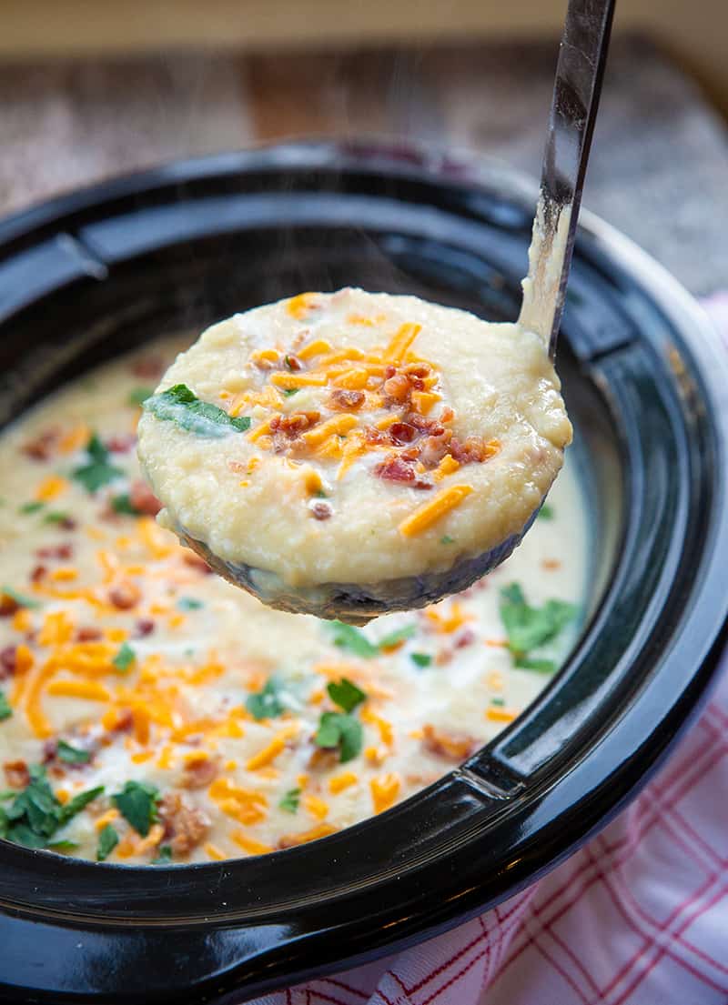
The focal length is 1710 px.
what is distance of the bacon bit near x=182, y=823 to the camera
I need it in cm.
About 39.5 centimeters from the camera.

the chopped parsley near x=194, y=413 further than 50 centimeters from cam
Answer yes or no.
no

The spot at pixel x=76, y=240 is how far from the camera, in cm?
Roughly 50.7 centimeters.

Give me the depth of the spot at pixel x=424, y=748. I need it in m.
It's 0.415 meters away.

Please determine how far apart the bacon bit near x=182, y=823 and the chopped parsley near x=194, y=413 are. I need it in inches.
It comes to 4.0 inches.

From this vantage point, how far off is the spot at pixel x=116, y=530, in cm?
Around 47.6 centimeters.

